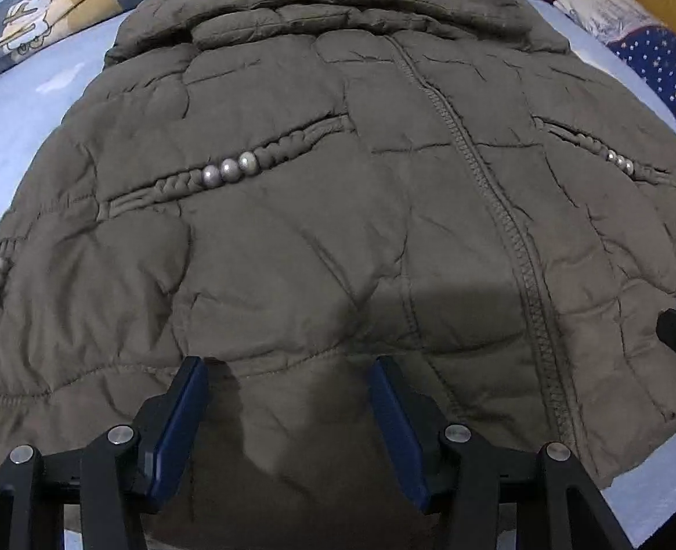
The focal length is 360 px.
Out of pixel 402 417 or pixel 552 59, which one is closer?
pixel 402 417

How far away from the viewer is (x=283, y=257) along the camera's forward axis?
0.445ft

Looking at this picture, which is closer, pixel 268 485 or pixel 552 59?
pixel 268 485

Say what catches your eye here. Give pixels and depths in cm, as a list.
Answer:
- patterned quilt [60, 10]: 37.3 cm
- olive-brown quilted hooded jacket [339, 207]: 14.6 cm

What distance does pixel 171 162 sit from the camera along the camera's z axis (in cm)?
15.8

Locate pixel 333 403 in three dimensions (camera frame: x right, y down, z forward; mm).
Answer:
(-1, 40, 107)

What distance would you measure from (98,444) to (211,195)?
122 mm

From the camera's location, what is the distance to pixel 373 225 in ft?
0.464

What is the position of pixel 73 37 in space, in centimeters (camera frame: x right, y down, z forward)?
(-47.0, -44.8, 41.4)

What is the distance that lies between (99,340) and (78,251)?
0.050 meters

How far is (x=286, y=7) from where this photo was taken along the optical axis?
0.224m

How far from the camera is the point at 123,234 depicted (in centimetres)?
14.1

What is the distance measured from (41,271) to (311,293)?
12.1 centimetres

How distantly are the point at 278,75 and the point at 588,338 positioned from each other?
215mm

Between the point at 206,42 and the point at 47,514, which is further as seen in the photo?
the point at 206,42

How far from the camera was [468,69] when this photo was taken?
0.212 metres

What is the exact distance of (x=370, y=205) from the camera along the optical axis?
14.6cm

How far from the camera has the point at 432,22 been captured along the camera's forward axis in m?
0.245
